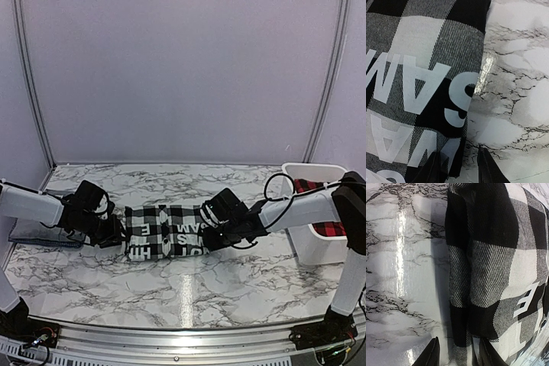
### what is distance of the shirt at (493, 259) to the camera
6.7 cm

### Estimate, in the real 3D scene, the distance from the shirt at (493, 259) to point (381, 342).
9.7 cm

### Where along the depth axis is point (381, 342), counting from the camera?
7.6 cm

